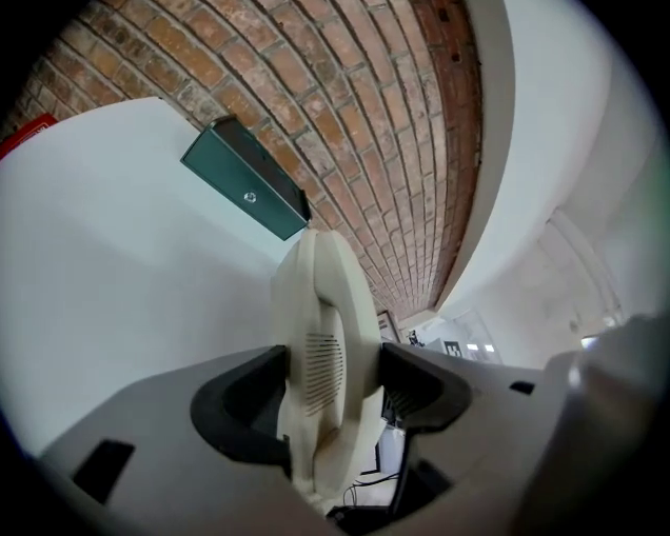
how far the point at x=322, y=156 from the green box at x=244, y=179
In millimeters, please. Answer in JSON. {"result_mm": 221}
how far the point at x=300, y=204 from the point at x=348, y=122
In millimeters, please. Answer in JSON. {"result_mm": 227}
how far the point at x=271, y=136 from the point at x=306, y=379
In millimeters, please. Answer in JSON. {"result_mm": 421}
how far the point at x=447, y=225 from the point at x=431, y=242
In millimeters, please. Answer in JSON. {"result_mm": 130}
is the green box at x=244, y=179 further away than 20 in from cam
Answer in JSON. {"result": false}
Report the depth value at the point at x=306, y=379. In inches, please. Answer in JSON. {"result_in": 2.9}
